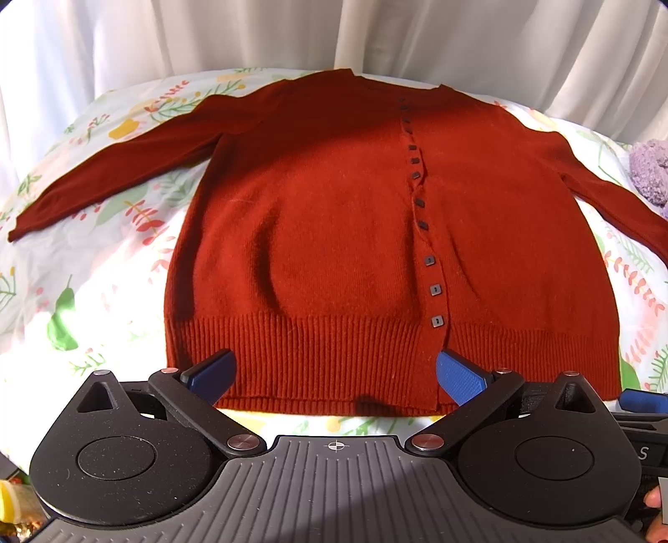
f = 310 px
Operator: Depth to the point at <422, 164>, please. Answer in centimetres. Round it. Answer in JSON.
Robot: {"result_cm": 33}
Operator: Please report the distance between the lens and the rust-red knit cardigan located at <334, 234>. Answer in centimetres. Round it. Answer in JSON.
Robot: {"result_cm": 28}
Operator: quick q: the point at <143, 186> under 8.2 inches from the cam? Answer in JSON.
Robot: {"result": false}
